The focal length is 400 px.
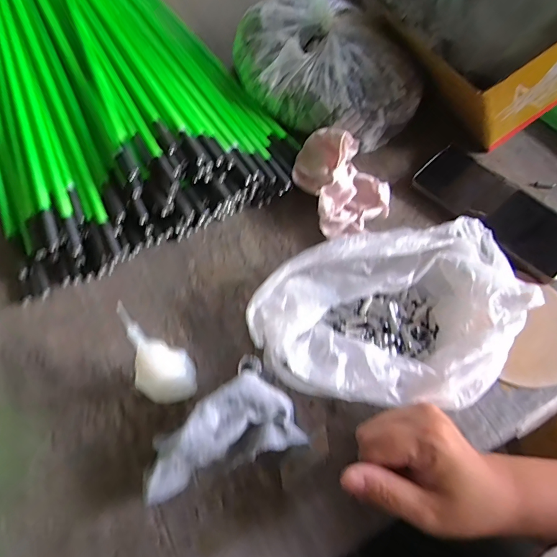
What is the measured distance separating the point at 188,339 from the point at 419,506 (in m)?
0.20

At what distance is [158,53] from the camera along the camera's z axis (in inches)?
17.42

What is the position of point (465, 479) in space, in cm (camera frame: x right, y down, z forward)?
(11.0, 11.8, 23.8)

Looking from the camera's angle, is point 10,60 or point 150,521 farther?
point 10,60

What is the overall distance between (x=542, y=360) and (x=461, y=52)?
30.6 cm

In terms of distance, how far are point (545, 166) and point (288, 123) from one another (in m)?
0.27

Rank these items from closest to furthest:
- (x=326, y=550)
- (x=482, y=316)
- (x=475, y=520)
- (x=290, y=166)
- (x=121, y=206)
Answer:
(x=475, y=520) < (x=326, y=550) < (x=482, y=316) < (x=121, y=206) < (x=290, y=166)

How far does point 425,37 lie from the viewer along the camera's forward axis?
1.340 feet

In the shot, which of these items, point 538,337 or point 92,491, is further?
point 538,337

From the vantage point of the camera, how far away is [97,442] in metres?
0.30

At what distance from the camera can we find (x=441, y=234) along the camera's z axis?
33.2 cm

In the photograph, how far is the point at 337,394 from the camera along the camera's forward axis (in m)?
0.30

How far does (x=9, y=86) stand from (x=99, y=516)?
413 mm

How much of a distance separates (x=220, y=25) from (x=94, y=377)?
1.566ft

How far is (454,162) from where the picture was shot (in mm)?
456

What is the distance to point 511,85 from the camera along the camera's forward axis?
0.35m

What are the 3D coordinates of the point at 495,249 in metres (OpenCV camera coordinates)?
(0.183, -0.024, 0.341)

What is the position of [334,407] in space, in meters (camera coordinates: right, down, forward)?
(0.043, 0.100, 0.315)

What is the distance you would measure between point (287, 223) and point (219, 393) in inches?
7.33

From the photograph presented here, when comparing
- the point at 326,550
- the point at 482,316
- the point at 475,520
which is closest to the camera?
the point at 475,520

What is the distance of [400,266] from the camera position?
0.34 metres

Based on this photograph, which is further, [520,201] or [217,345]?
[520,201]

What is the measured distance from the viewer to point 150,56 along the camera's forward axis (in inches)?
17.11
